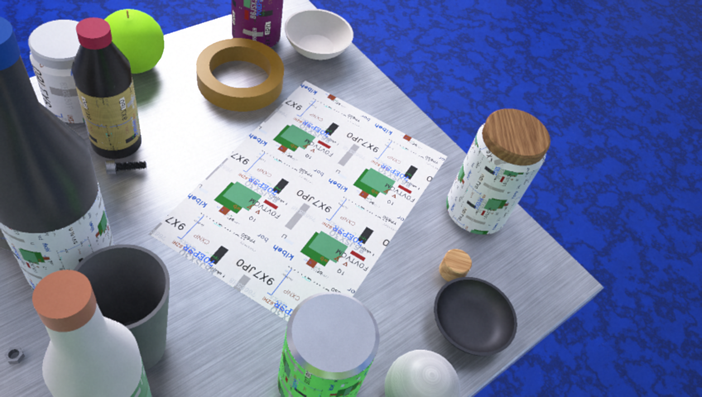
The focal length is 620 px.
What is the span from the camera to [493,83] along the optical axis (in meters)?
2.268

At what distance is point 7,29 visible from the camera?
1.164 feet

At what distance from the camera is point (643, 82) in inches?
95.14

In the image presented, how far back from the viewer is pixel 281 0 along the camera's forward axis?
0.785 metres

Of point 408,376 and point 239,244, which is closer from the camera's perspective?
point 408,376

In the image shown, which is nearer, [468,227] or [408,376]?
[408,376]

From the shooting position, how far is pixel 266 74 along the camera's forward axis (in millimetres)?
803

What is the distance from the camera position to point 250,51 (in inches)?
31.38

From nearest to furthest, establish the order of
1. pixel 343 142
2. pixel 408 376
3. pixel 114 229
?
pixel 408 376, pixel 114 229, pixel 343 142

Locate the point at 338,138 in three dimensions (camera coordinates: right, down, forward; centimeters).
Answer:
(-1.6, -7.3, 75.5)

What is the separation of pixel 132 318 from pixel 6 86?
10.59 inches

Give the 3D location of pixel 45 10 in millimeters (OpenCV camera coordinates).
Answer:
(-1048, -645, 2118)

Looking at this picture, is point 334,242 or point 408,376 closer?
point 408,376

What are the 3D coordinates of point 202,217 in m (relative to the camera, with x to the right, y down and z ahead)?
(-0.158, 0.020, 0.656)

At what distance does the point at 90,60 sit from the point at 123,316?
0.794 ft

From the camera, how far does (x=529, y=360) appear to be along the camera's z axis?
1618mm

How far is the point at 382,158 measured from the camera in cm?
74.7

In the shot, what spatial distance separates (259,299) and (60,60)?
12.48 inches

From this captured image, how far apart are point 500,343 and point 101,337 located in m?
0.384

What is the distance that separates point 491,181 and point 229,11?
1873mm

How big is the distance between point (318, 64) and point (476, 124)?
1.377 meters

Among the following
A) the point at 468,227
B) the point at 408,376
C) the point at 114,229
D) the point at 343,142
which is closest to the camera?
the point at 408,376

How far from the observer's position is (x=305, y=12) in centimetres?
84.8
